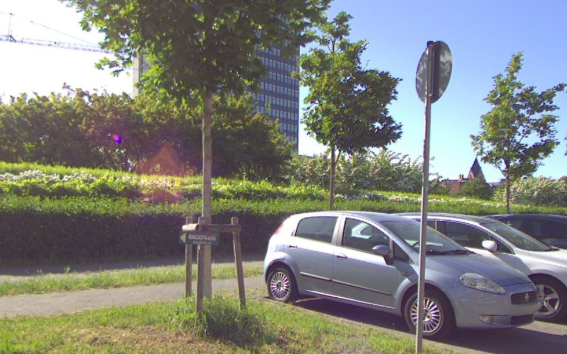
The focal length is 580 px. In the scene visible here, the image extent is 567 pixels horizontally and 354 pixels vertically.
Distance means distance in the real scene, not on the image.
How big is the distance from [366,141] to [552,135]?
395 inches

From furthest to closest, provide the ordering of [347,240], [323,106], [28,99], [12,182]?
1. [28,99]
2. [12,182]
3. [323,106]
4. [347,240]

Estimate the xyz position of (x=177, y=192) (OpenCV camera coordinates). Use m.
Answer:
(-3.82, 0.51, 20.48)

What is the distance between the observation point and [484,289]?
7.01 m

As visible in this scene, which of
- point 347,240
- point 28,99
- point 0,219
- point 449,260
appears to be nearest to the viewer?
point 449,260

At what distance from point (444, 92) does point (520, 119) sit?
1597cm

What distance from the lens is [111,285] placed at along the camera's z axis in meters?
9.19

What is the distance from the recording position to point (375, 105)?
43.3ft

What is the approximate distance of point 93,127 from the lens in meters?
28.0

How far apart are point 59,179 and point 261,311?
12.9 metres

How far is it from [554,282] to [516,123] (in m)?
12.8

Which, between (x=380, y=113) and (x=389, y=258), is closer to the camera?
(x=389, y=258)

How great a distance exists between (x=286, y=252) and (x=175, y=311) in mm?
2901

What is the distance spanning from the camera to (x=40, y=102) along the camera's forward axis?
28.6 m

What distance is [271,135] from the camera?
41686 millimetres

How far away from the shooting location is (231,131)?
3543 centimetres

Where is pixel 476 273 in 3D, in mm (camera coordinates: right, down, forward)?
(2272, 1114, 7097)

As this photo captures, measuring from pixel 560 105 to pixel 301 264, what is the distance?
15393 millimetres

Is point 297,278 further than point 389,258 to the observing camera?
Yes

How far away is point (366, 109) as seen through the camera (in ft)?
42.8

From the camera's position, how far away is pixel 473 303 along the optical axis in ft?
23.0

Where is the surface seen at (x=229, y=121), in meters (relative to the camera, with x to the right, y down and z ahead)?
(-3.06, -2.93, 32.15)

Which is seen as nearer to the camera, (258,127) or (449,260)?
(449,260)
